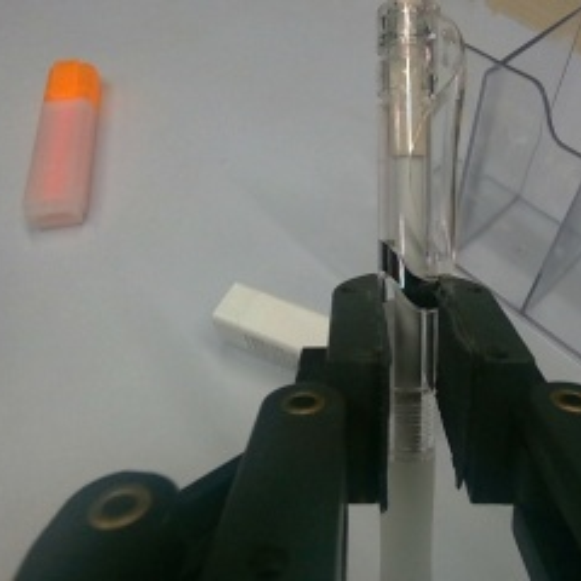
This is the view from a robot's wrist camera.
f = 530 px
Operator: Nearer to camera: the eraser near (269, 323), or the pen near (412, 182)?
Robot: The pen
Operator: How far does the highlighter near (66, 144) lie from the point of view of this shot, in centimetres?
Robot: 26.2 cm
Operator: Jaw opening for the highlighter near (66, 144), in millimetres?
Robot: 29 mm
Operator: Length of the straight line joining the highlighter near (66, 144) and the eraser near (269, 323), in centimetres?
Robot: 15.6 cm
